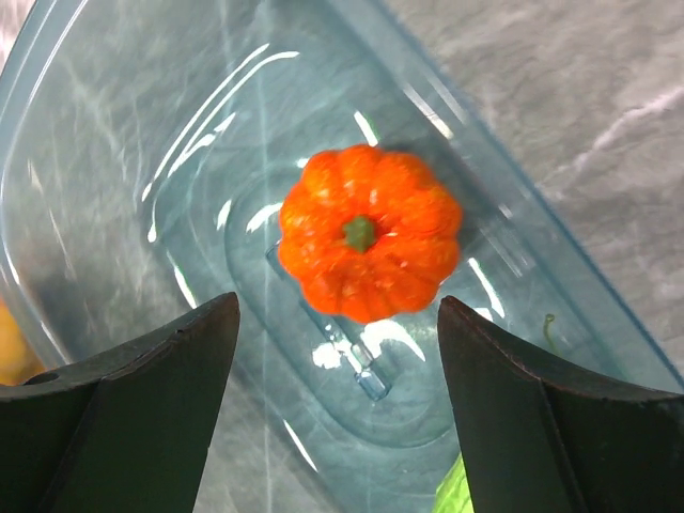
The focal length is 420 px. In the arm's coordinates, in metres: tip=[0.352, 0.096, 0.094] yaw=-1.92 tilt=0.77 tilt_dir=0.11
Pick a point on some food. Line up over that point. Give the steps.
Food: at (371, 223)
Spot straight below the gripper: (360, 289)
Gap right in the picture: about 0.003 m
Gap up in the picture: about 0.027 m
Picture right, in the arm's axes = (cos(yaw), sin(yaw)) = (cos(-1.92), sin(-1.92)) = (-0.342, -0.940)
Picture up, in the arm's axes = (-sin(yaw), cos(yaw)) = (0.940, -0.342)
Move = gap right * picture right + gap up * picture up = 0.003 * (-0.342, -0.940) + 0.027 * (0.940, -0.342) = (0.024, -0.012) m
Target = tip + move = (0.352, 0.096) + (0.024, -0.012) = (0.376, 0.084) m
Distance to move = sqrt(0.024^2 + (-0.012)^2) = 0.027 m
Lined up already (within 0.02 m)? 0.027 >= 0.02, so no
